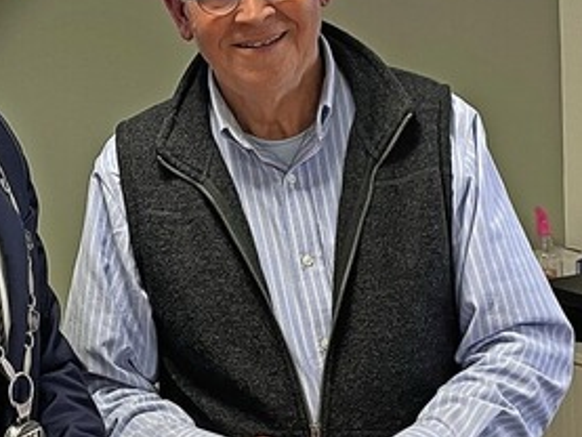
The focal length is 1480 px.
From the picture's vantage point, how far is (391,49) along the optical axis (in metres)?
3.18

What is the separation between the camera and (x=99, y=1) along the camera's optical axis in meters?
2.86

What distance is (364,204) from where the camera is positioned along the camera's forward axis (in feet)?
6.01

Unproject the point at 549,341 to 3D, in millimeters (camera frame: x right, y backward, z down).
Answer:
(319, -1866, 152)

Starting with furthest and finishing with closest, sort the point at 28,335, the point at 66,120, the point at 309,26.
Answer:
the point at 66,120
the point at 309,26
the point at 28,335

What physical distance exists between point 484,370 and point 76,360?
0.50 m

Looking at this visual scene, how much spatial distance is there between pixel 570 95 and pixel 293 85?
1.67 meters

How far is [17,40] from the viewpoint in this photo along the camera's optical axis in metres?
2.79

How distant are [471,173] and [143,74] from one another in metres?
1.20

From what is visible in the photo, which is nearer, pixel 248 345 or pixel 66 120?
pixel 248 345

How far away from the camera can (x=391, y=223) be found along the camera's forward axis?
72.3 inches

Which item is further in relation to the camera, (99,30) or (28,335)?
(99,30)

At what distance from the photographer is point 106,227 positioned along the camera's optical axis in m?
1.88

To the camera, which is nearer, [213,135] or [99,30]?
[213,135]

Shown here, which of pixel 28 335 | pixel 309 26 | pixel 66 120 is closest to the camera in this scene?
pixel 28 335

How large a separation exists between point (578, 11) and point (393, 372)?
1704 millimetres

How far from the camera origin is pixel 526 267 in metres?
1.87

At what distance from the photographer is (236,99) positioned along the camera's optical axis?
188 cm

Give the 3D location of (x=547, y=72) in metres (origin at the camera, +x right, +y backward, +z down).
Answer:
(0.58, -3.38, -0.33)

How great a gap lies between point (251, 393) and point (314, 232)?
0.22 m

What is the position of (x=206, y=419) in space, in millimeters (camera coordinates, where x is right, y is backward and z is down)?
(-105, -1855, 250)

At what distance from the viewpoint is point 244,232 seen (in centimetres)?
184

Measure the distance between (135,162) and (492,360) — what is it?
1.67 feet
